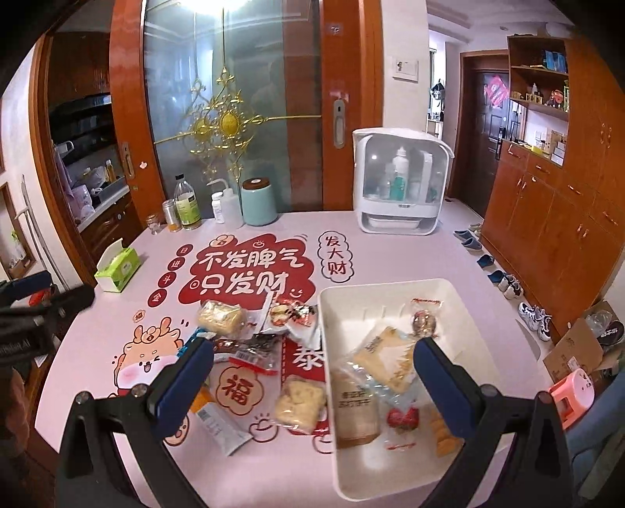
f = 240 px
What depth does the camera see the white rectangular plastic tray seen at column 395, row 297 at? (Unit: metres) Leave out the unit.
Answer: 0.401
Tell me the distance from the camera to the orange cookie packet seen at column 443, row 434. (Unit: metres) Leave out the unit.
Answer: 0.216
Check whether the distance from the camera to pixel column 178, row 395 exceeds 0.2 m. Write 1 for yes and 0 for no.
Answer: 0
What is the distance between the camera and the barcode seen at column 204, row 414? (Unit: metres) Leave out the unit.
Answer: 0.275
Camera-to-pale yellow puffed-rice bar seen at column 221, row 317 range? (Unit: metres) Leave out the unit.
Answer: 0.409
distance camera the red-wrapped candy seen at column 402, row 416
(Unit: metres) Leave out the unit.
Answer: 0.259
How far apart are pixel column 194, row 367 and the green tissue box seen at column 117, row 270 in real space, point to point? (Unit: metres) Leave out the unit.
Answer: 0.621
